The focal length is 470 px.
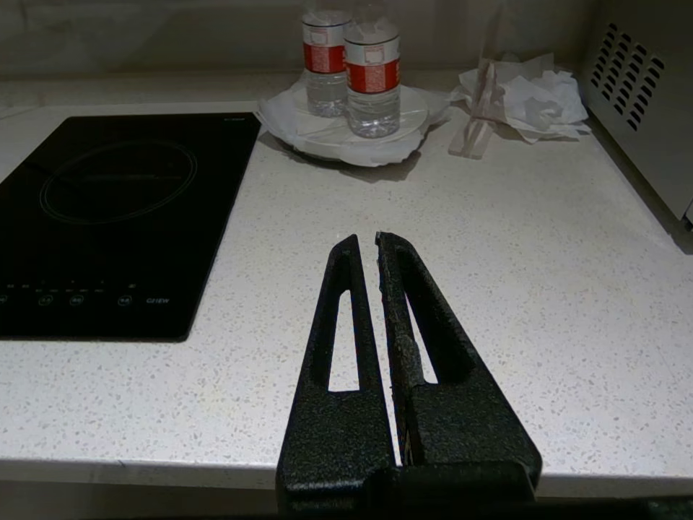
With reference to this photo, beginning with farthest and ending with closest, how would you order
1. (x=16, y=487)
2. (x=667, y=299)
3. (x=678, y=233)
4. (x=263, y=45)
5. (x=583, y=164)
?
(x=263, y=45) → (x=583, y=164) → (x=678, y=233) → (x=667, y=299) → (x=16, y=487)

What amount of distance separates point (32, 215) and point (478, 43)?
0.66 meters

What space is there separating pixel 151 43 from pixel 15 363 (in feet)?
1.76

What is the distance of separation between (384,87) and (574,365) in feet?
1.21

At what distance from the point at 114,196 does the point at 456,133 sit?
46.2 cm

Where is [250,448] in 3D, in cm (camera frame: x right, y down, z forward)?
(-7.0, 13.6, 33.1)

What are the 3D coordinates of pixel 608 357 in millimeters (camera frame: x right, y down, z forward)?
(216, 80, 384)

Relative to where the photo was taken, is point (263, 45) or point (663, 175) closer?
point (663, 175)

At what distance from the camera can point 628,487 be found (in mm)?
317

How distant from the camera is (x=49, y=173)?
600mm

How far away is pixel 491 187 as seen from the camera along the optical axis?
1.849 ft

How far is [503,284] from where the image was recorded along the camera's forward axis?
0.45 meters

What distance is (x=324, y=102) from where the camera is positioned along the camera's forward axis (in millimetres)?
637

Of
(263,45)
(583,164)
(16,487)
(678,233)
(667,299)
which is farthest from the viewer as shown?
(263,45)

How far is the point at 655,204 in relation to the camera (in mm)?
534

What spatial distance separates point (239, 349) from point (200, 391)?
48 mm

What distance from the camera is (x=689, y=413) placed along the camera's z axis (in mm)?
345

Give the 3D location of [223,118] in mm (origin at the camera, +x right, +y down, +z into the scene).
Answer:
(-189, -216, 703)

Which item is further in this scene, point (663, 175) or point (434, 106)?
point (434, 106)

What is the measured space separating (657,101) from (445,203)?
0.25m

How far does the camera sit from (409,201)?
54.5 centimetres

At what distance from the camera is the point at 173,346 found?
398 mm

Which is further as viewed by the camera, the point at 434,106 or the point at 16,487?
the point at 434,106
